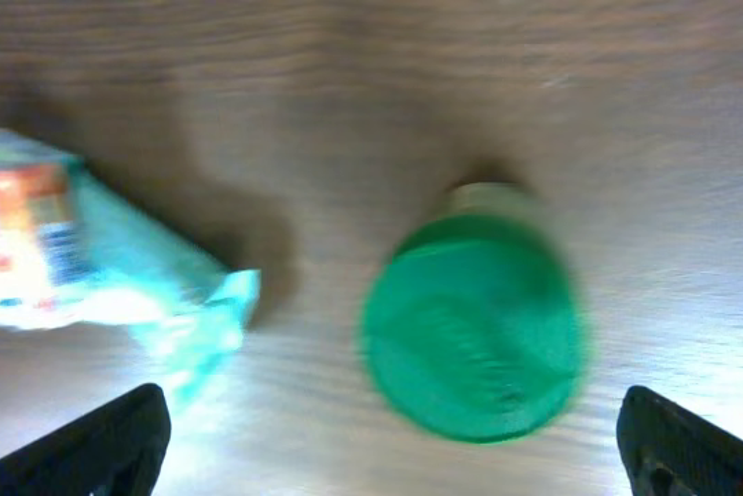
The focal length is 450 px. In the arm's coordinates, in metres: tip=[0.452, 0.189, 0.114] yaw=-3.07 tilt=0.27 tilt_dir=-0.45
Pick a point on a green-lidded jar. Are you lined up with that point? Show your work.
Green-lidded jar: at (472, 328)
Going straight down, the gripper lands at: (408, 356)
Gap right in the image ≈ 0.016 m
Gap up in the image ≈ 0.010 m
Image right, in the arm's axes = (cos(yaw), sin(yaw)) = (cos(-3.07), sin(-3.07)) = (-0.997, -0.072)
Image up, in the arm's axes = (-sin(yaw), cos(yaw)) = (0.072, -0.997)
Move = gap right × image right + gap up × image up = 0.016 × (-0.997, -0.072) + 0.010 × (0.072, -0.997) = (-0.015, -0.011) m
Target = tip + move = (0.452, 0.189) + (-0.015, -0.011) = (0.437, 0.178) m
Length of the move = √((-0.015)² + (-0.011)²) = 0.019 m
Lined up (within 0.02 m)? 0.019 < 0.02, so yes
